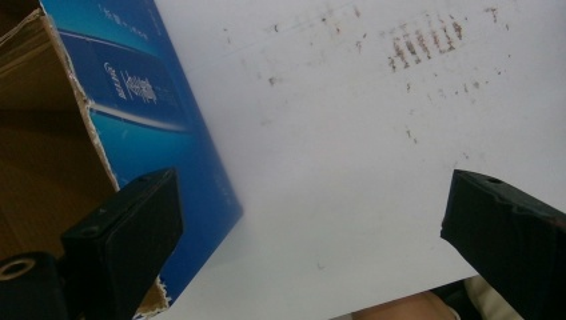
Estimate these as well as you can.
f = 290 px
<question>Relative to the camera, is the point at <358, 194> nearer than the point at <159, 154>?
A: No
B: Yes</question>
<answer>A: No</answer>
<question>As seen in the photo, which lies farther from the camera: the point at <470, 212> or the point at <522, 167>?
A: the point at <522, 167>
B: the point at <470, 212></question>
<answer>A: the point at <522, 167></answer>
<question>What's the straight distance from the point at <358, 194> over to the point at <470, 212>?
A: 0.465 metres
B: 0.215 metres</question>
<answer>B: 0.215 metres</answer>
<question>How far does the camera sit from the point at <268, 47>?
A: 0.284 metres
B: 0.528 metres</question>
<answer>A: 0.284 metres</answer>
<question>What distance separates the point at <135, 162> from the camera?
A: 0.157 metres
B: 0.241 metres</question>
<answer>A: 0.157 metres</answer>
